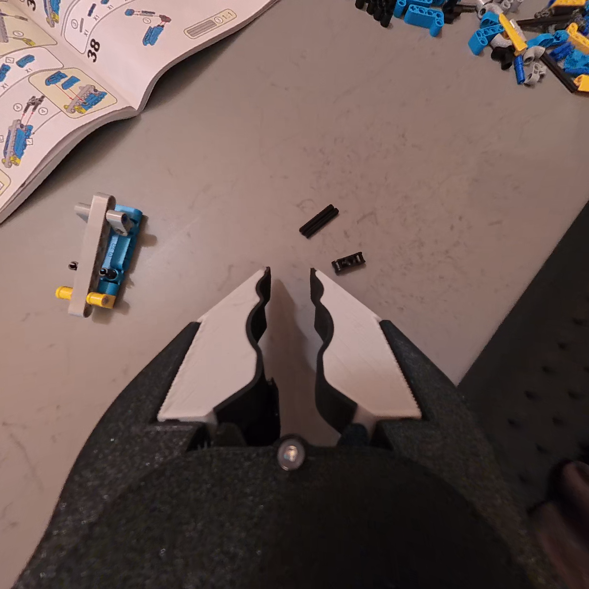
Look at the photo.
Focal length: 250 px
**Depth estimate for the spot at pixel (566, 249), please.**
19.1 cm

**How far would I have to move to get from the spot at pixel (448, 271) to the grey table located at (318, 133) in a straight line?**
14.4 cm

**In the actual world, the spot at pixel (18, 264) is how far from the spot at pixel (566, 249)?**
38.1 cm

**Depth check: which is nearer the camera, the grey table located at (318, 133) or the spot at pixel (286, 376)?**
the spot at pixel (286, 376)

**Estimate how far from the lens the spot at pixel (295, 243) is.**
17.5 cm

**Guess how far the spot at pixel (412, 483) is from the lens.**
4.7 cm

